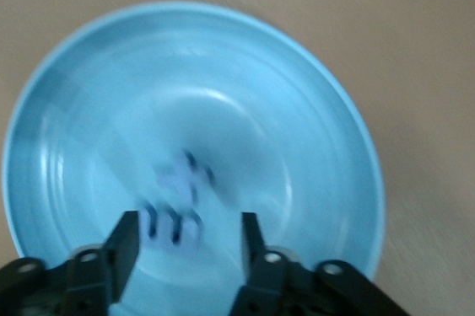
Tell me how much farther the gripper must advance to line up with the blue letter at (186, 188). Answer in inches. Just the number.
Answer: 0.8
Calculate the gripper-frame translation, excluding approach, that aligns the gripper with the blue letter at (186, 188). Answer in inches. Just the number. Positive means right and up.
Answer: -0.1, +0.8
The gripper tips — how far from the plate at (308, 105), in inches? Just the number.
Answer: 3.5
